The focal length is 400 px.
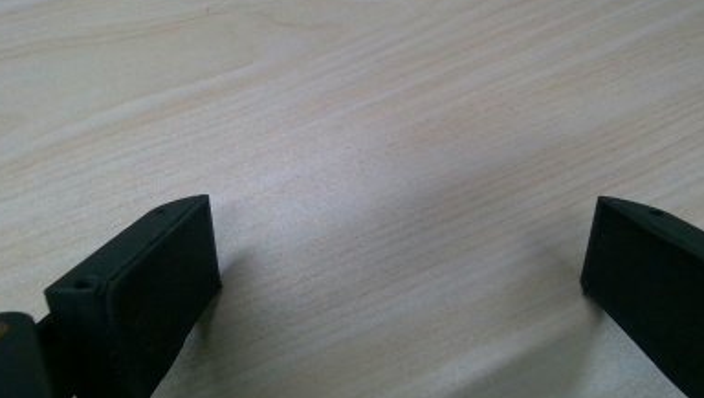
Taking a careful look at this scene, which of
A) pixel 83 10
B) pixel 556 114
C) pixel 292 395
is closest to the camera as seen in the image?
pixel 292 395

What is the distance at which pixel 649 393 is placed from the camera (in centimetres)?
9.9

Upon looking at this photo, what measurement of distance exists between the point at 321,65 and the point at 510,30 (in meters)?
0.069

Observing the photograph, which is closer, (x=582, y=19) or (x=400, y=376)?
(x=400, y=376)

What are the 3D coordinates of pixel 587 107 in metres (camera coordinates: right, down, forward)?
(0.078, -0.030, 0.128)

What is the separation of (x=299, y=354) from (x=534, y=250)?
7.1cm

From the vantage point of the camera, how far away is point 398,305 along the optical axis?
0.354 ft

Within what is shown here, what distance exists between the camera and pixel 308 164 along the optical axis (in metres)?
0.123

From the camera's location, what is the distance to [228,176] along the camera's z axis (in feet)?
0.401

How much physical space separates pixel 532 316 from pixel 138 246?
96 mm

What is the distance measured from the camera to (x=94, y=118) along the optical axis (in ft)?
0.429

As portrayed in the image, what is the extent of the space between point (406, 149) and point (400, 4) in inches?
2.40

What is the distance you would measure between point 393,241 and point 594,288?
0.173 feet

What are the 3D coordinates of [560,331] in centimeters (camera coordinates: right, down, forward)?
(5.5, 3.5, 10.5)

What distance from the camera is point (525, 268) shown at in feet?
0.362

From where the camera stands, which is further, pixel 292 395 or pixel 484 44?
pixel 484 44

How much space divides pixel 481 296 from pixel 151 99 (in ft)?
0.396

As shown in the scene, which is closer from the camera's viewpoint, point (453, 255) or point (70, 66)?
point (453, 255)

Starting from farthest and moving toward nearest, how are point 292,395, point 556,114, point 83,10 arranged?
point 83,10
point 556,114
point 292,395

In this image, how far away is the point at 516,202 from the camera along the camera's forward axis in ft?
0.384

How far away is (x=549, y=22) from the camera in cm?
14.1

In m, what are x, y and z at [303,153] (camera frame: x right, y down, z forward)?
(-0.015, -0.014, 0.124)

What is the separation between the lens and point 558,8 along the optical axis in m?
0.144
